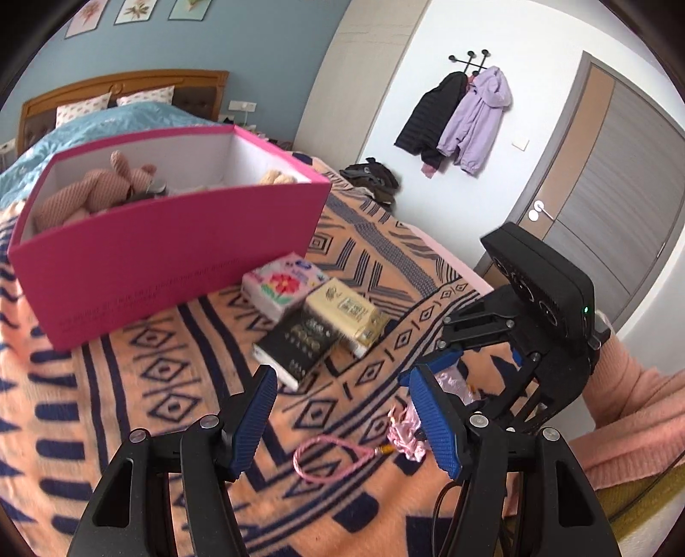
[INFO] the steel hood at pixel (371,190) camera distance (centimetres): Steel hood not found
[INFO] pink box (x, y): (171,249)
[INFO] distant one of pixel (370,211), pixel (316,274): pixel (370,211)
